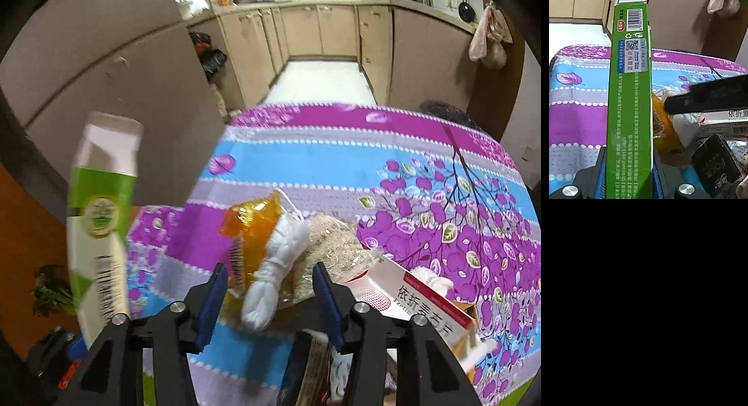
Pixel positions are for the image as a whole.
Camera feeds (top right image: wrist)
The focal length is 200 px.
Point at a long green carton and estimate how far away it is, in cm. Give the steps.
Location: (630, 97)
Edges: (607, 102), (651, 103)
Apparent size = √((651 - 607)² + (103 - 102)²) = 44 px
True size ≈ 2.5 cm
Distance from the camera = focal length × true size / apparent size = 200 × 2.5 / 44 = 11.4 cm
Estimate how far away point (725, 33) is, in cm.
116.5
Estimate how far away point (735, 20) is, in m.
1.062
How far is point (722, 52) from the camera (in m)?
1.231
